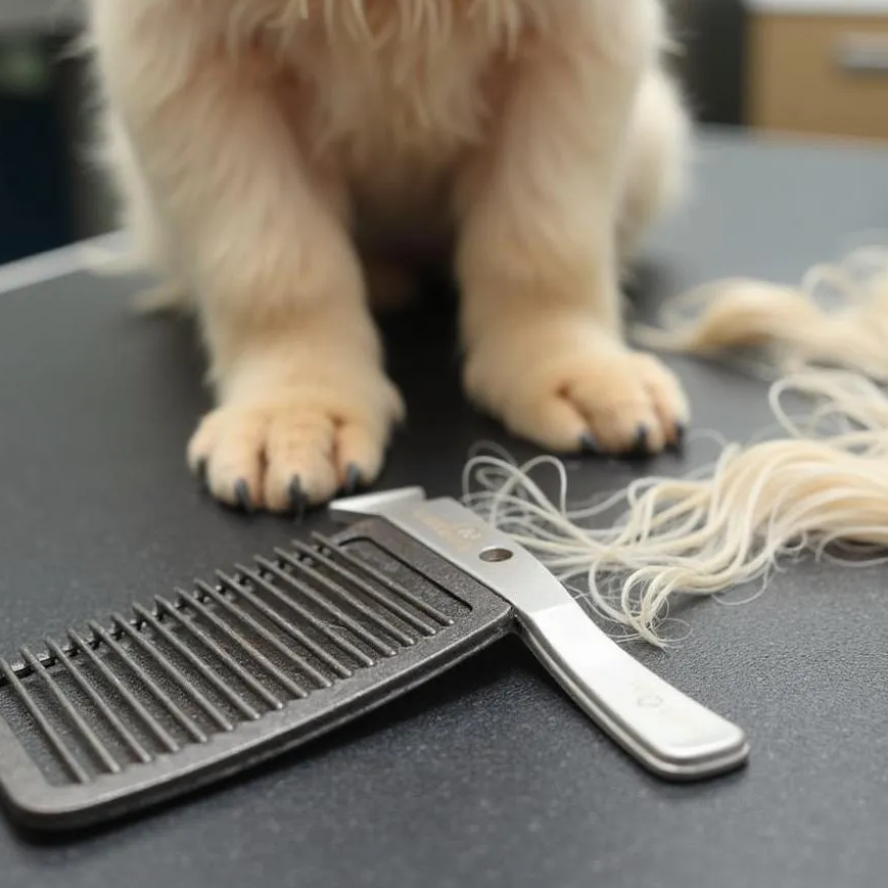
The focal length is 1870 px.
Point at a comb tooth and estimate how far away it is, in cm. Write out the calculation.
Pixel: (383, 580)
Opposite edges: (313, 534), (453, 623)
Span in pixels = √((453 − 313)² + (623 − 534)²) = 166 px
Actual span ≈ 3.6 cm
Distance from the camera = focal length × actual span / span in pixels = 1870 × 3.6 / 166 = 40.6 cm
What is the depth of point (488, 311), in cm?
54.8
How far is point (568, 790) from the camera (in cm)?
34.9
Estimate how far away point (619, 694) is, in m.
0.36
